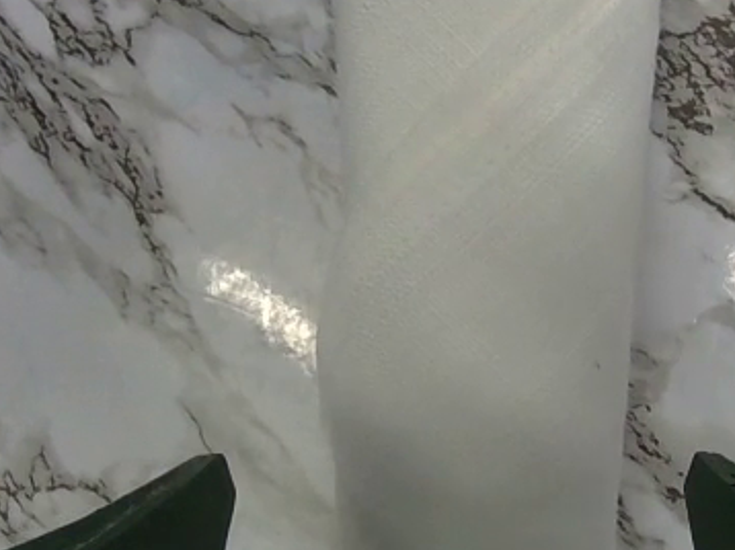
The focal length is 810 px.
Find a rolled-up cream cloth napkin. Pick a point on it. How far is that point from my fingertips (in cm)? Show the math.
Where the fingertips would meet: at (455, 474), depth: about 14.9 cm
Rolled-up cream cloth napkin: at (497, 25), depth: about 14.0 cm
Ahead = object depth - fingertip depth = 14.0 - 14.9 = -0.9 cm
Right of the fingertips: about 0.8 cm
Down from the fingertips: about -7.9 cm
Total distance = sqrt(ahead^2 + right^2 + down^2) = sqrt((-0.9)^2 + 0.8^2 + (-7.9)^2) = 8.0 cm
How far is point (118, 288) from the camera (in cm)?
20.0
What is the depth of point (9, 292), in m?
0.20
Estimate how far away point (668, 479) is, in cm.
19.3
